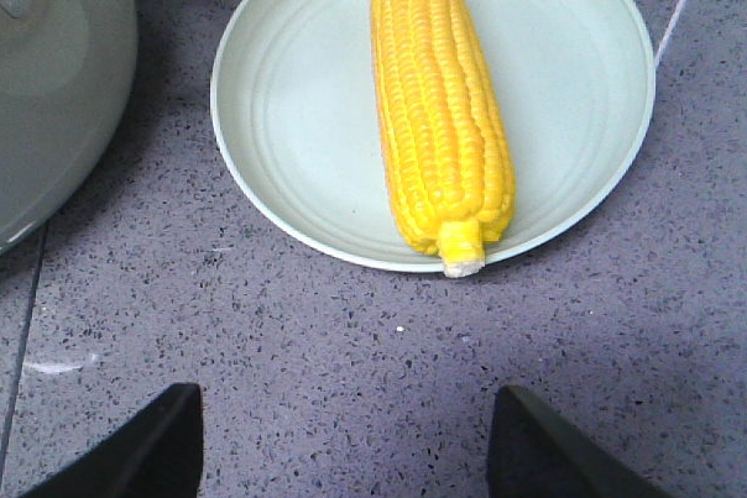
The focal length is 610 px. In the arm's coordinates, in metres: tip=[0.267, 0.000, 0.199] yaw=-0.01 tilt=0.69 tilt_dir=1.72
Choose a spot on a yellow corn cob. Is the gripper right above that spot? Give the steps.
Yellow corn cob: at (452, 184)
Going straight down, the gripper lands at: (386, 451)
Error right in the image ≈ 0.026 m
Error up in the image ≈ 0.091 m
Image right, in the arm's axes = (cos(yaw), sin(yaw)) = (cos(-0.01), sin(-0.01)) = (1.000, -0.010)
Image up, in the arm's axes = (-sin(yaw), cos(yaw)) = (0.010, 1.000)
Move = error right × image right + error up × image up = 0.026 × (1.000, -0.010) + 0.091 × (0.010, 1.000) = (0.027, 0.091) m
New position = tip + move = (0.267, 0.000) + (0.027, 0.091) = (0.294, 0.091) m
Length of the move = √(0.027² + 0.091²) = 0.095 m
Lined up (within 0.02 m)? 0.095 ≥ 0.02, so no
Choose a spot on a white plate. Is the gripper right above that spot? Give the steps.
White plate: at (569, 61)
Going straight down, the gripper lands at: (386, 451)
Error right in the image ≈ 0.084 m
Error up in the image ≈ 0.177 m
Image right, in the arm's axes = (cos(yaw), sin(yaw)) = (cos(-0.01), sin(-0.01)) = (1.000, -0.010)
Image up, in the arm's axes = (-sin(yaw), cos(yaw)) = (0.010, 1.000)
Move = error right × image right + error up × image up = 0.084 × (1.000, -0.010) + 0.177 × (0.010, 1.000) = (0.086, 0.176) m
New position = tip + move = (0.267, 0.000) + (0.086, 0.176) = (0.353, 0.176) m
Length of the move = √(0.086² + 0.176²) = 0.196 m
Lined up (within 0.02 m)? 0.196 ≥ 0.02, so no
